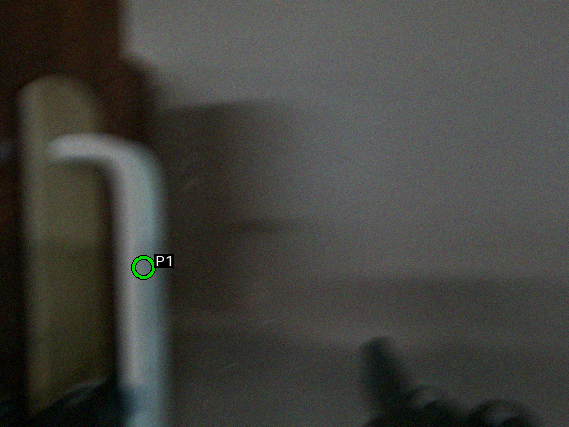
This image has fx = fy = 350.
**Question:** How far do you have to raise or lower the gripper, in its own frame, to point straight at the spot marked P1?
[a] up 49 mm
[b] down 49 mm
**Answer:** [a] up 49 mm

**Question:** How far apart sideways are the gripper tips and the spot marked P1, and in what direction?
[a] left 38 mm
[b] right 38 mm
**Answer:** [a] left 38 mm

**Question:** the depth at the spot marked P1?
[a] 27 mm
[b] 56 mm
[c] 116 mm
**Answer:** [c] 116 mm

